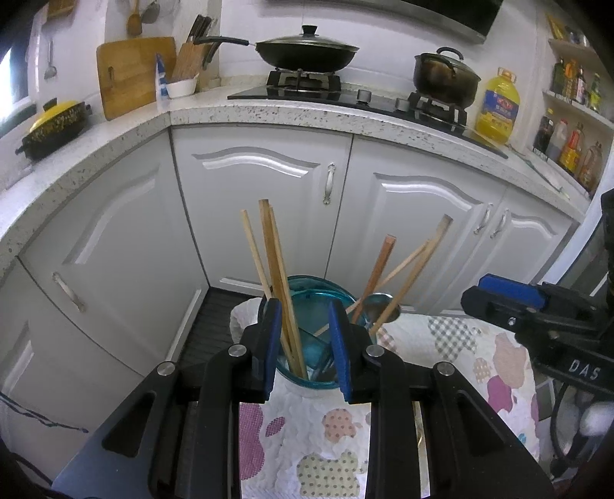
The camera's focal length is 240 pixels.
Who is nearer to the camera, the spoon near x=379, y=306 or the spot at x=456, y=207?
spoon near x=379, y=306
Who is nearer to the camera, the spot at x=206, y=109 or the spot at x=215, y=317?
spot at x=206, y=109
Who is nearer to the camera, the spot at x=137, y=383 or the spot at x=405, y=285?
spot at x=405, y=285
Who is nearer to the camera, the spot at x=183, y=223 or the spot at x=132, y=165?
spot at x=132, y=165
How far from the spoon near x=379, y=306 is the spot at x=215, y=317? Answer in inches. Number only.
32.1
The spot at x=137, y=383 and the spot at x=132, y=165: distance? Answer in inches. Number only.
22.0
